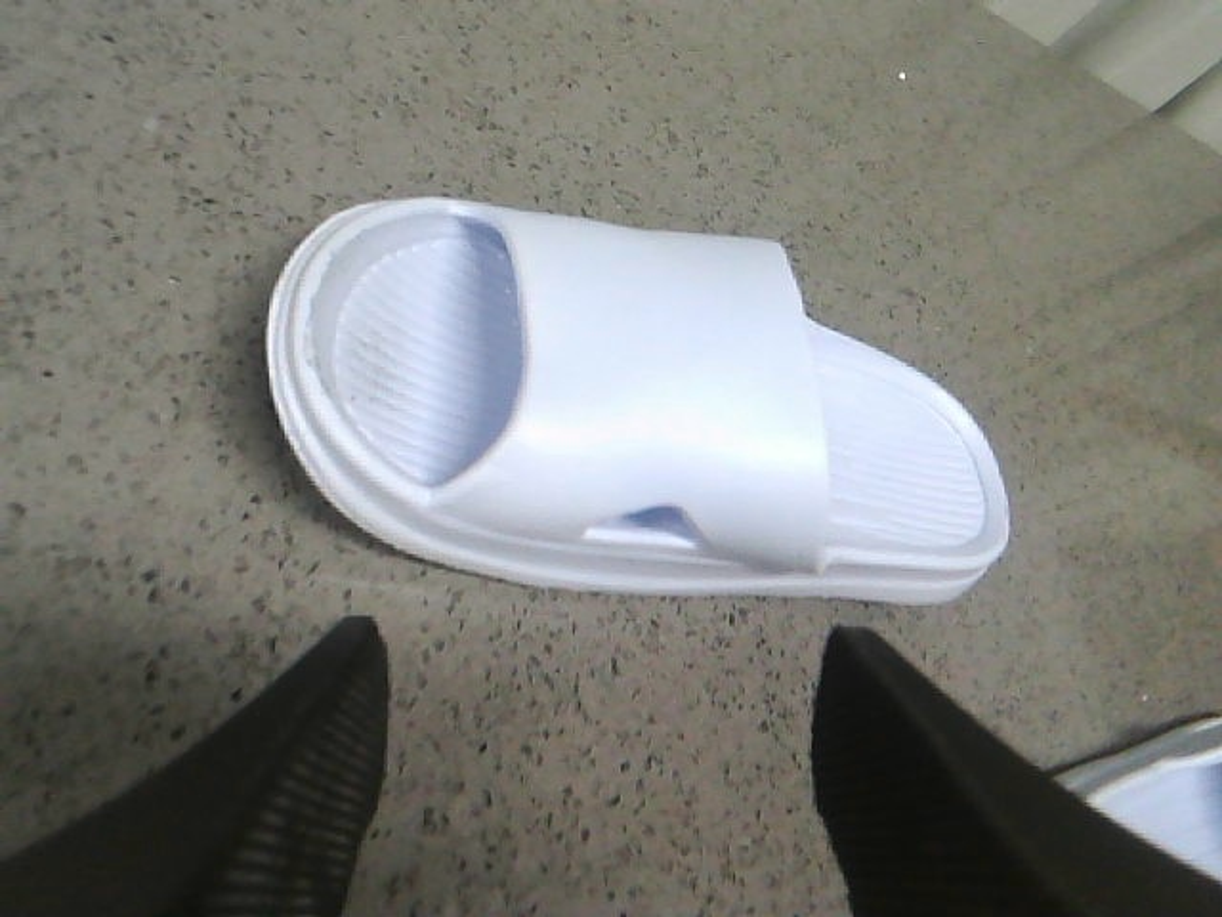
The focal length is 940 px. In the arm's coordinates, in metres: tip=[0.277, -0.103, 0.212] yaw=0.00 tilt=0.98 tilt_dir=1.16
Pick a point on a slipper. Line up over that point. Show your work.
Slipper: at (541, 400)
Where the gripper would land: (338, 787)
Error right in the image ≈ 0.018 m
Error up in the image ≈ 0.075 m
Image right, in the arm's axes = (cos(yaw), sin(yaw)) = (cos(0.00), sin(0.00)) = (1.000, 0.000)
Image up, in the arm's axes = (-sin(yaw), cos(yaw)) = (0.000, 1.000)
Move = error right * image right + error up * image up = 0.018 * (1.000, 0.000) + 0.075 * (0.000, 1.000) = (0.018, 0.075) m
Goal = tip + move = (0.277, -0.103) + (0.018, 0.075) = (0.295, -0.028) m
Length of the move = sqrt(0.018^2 + 0.075^2) = 0.077 m
Lined up to begin with (within 0.02 m)? 0.077 >= 0.02, so no
